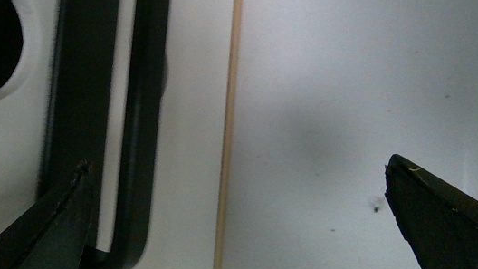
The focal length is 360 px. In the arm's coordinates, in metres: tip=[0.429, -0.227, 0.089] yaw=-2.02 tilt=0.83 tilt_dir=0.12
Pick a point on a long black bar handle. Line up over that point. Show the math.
Long black bar handle: at (101, 267)
Spot straight below the gripper: (328, 148)
Offset right in the picture ≈ -0.046 m
Offset up in the picture ≈ -0.038 m
Picture right, in the arm's axes = (cos(yaw), sin(yaw)) = (cos(-2.02), sin(-2.02)) = (-0.434, -0.901)
Picture up, in the arm's axes = (-sin(yaw), cos(yaw)) = (0.901, -0.434)
Move = offset right × picture right + offset up × picture up = -0.046 × (-0.434, -0.901) + (-0.038) × (0.901, -0.434) = (-0.014, 0.058) m
Target = tip + move = (0.429, -0.227) + (-0.014, 0.058) = (0.415, -0.169) m
Distance to move = √((-0.014)² + 0.058²) = 0.060 m
Lined up already (within 0.02 m)? 0.060 ≥ 0.02, so no
